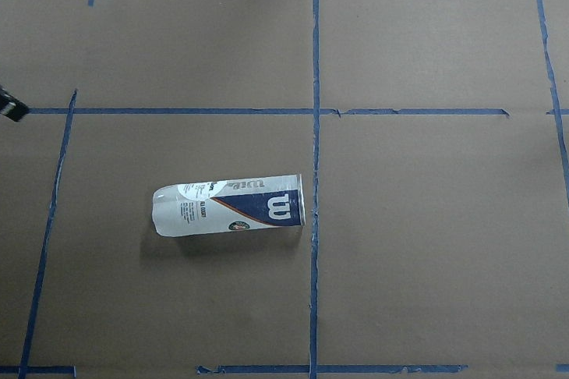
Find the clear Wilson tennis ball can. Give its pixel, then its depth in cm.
(226, 204), 76.2 cm
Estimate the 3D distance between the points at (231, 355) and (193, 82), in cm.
44.5
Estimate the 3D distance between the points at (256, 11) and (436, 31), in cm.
31.8
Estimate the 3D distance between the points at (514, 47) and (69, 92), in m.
0.756
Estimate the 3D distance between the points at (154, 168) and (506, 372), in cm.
60.2
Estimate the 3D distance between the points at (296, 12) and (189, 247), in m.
0.451
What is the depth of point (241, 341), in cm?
76.7
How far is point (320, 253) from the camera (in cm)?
81.6
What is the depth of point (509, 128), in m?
0.893
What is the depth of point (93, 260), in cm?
80.7
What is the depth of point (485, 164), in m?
0.864
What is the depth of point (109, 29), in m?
0.945
